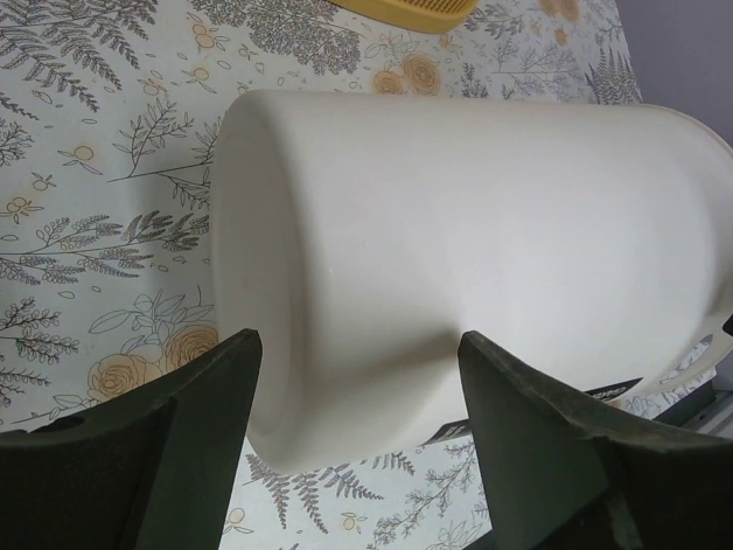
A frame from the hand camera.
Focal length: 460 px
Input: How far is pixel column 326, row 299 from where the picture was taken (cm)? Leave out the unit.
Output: 13
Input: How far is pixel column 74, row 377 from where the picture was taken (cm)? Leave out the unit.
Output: 22
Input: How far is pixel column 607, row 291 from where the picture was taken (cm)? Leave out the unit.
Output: 18
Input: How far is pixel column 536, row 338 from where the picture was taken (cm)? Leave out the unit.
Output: 17
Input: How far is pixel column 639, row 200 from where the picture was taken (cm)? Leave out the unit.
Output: 19
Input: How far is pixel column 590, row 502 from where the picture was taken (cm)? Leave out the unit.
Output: 6
